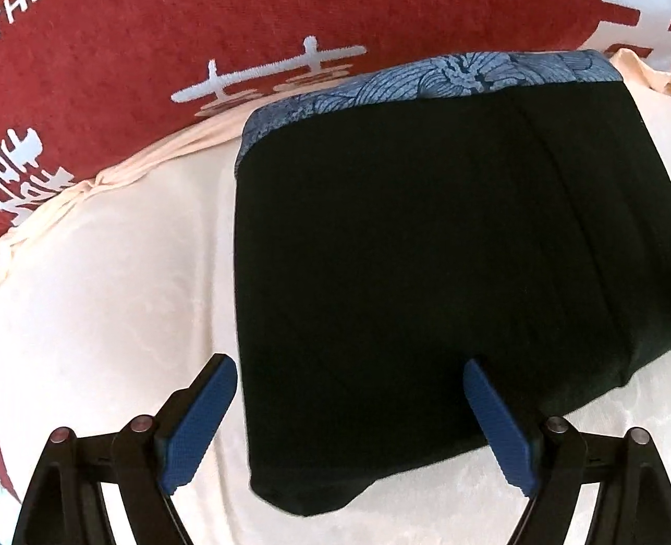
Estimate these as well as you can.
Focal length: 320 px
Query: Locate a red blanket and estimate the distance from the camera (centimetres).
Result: (x=242, y=8), 14.6 cm
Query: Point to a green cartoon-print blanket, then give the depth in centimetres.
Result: No green cartoon-print blanket in this image.
